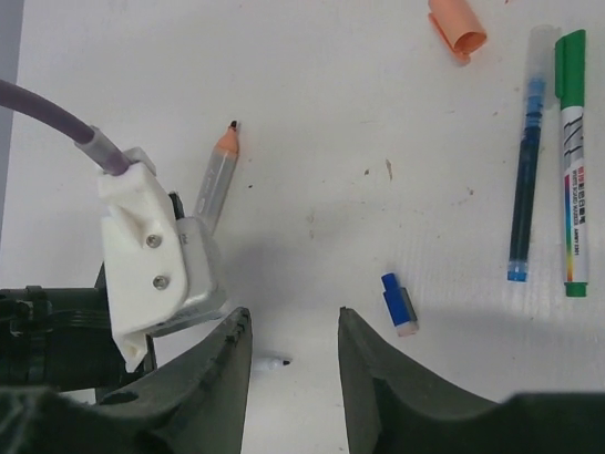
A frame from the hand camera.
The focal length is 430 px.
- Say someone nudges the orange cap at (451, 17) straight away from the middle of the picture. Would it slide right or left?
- right
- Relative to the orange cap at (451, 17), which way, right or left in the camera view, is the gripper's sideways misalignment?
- left
